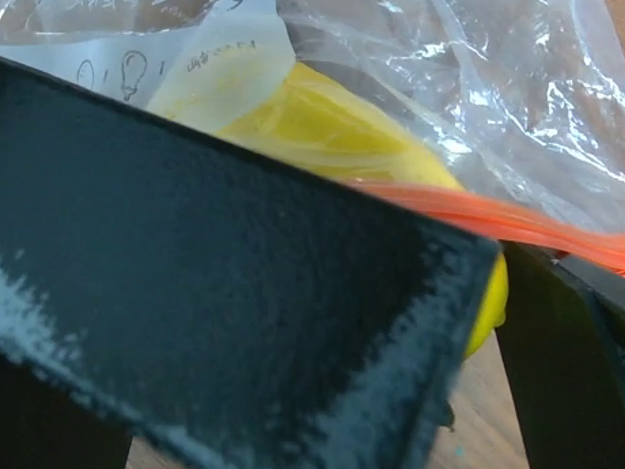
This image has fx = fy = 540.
is the gripper right of the orange zip strip
(Y/N)
N
What's the camera depth reading for the orange zip strip?
14.9 cm
